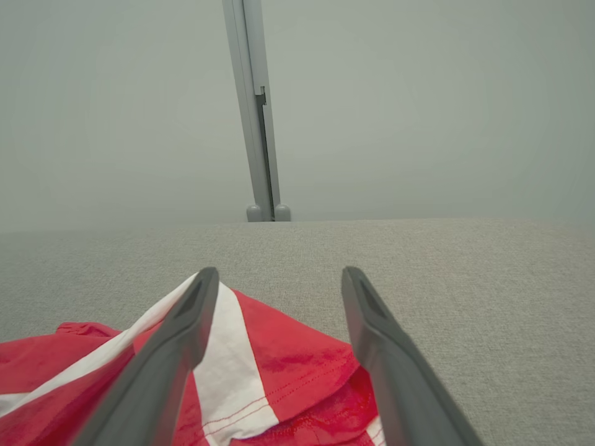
From this vantage point, how far off is the garment at x=275, y=359?
Answer:
roughly 17.8 cm
From this vantage point, how far off is the point at x=127, y=235?
Answer:
roughly 43.2 cm
From this vantage point, how far off is the point at x=217, y=26?
Answer:
roughly 58.8 cm
